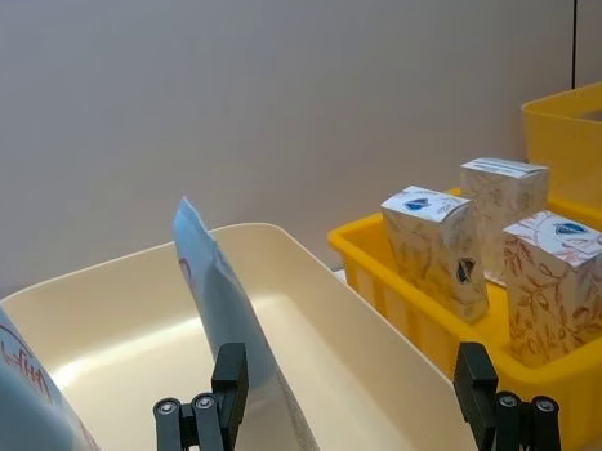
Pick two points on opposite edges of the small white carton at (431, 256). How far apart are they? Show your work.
Physical span ≈ 6.5 cm
Edge pixels: (397, 266), (478, 244)
Span in the image = √((478 - 397)² + (266 - 244)²) = 84 px
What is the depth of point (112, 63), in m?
0.381
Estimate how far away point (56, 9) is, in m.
0.355
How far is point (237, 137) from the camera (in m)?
0.439
